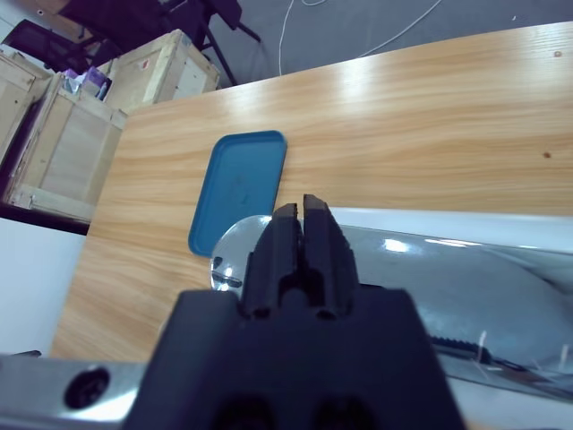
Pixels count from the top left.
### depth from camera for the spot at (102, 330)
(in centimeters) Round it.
55

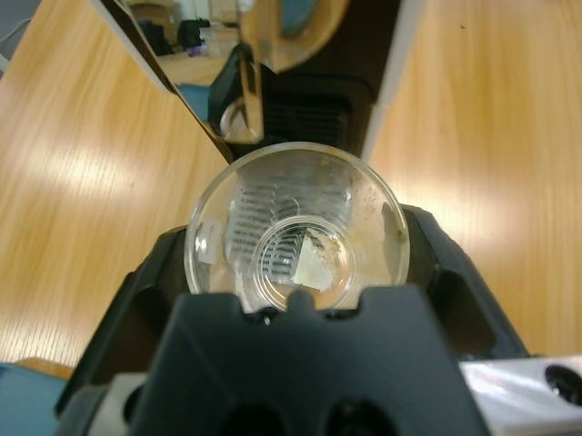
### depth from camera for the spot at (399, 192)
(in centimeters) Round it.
22

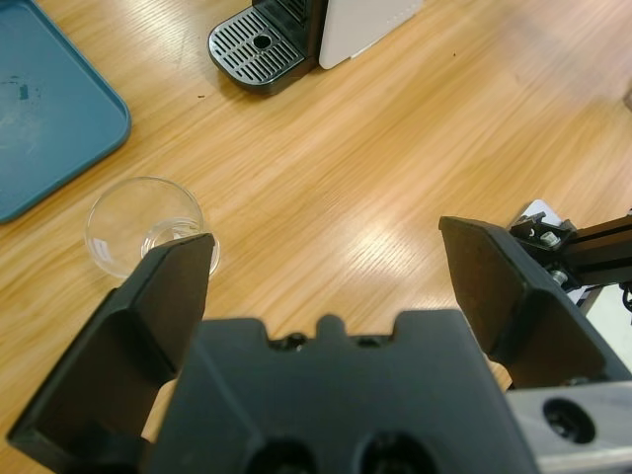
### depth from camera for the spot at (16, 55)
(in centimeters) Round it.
28

